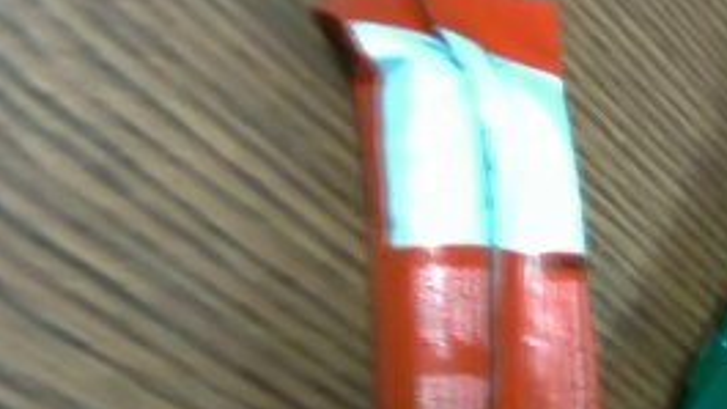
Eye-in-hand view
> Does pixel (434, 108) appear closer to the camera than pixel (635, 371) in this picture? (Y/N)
Y
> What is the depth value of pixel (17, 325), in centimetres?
9.0cm
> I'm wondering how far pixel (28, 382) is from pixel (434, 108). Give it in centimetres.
4.9cm
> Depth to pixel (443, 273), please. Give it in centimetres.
9.3cm
